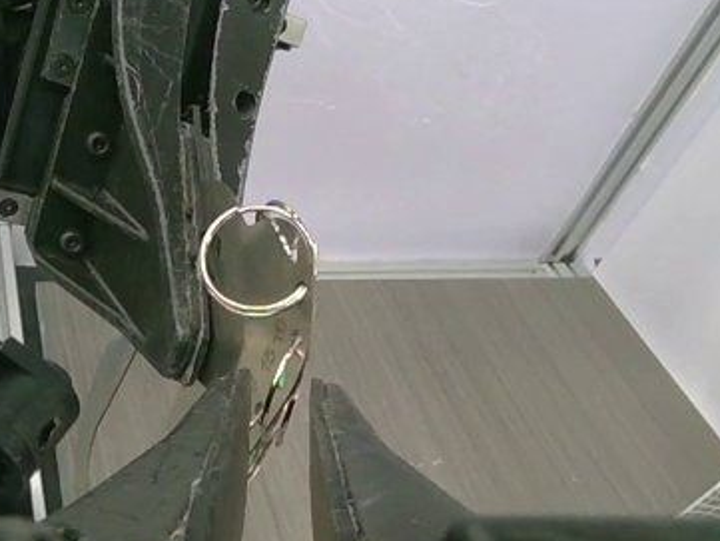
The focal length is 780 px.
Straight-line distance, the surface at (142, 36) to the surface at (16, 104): 5 cm.
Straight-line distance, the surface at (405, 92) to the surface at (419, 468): 38 cm.
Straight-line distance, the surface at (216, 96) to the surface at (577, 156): 84 cm.
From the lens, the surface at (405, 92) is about 83 cm away.
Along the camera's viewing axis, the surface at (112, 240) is 21 cm out.
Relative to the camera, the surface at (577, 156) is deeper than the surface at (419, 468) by 29 cm.
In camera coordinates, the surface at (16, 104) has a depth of 22 cm.
